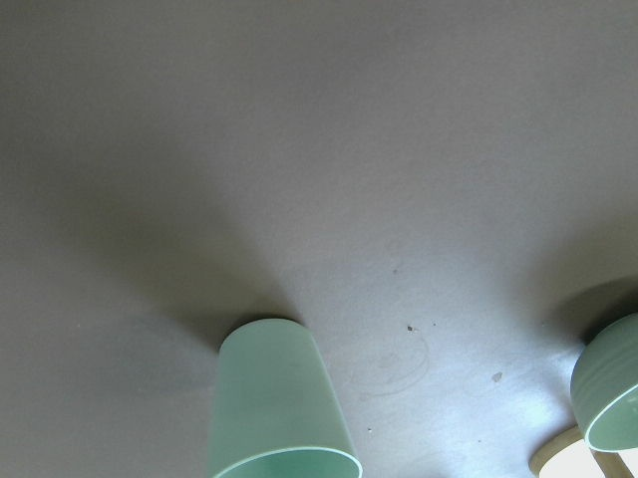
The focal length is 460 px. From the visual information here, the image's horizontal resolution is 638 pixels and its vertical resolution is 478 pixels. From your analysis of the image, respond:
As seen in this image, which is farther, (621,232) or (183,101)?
(621,232)

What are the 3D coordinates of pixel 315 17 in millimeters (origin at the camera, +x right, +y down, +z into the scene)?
(-2, -80, 167)

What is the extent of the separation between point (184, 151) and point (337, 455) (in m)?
0.165

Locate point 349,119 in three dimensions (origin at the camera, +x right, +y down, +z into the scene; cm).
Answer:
(1.2, -5.0, 19.5)

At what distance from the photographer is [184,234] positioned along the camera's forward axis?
0.712 feet

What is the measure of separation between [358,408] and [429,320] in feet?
0.338

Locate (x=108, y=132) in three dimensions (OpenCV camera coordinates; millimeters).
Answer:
(-83, -41, 179)

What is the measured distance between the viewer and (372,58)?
0.590 feet

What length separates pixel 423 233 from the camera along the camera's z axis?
24.5 centimetres

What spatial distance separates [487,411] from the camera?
0.393 meters

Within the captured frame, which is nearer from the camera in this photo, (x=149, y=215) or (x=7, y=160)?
(x=7, y=160)

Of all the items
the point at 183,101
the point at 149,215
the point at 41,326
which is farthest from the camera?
the point at 41,326

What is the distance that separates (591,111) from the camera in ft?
0.705

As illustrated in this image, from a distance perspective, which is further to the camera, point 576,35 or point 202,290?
point 202,290

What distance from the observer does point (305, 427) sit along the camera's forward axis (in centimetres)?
20.1

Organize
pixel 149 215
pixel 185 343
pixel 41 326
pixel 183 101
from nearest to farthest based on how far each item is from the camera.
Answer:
pixel 183 101, pixel 149 215, pixel 41 326, pixel 185 343

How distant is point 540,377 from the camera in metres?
0.371

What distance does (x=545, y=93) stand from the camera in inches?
8.04

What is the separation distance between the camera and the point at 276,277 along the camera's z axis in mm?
246

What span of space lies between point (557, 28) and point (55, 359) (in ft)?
0.970

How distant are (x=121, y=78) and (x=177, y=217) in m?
0.065

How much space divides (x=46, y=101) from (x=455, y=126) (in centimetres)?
16.5

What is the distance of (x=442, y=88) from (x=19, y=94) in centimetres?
16.2
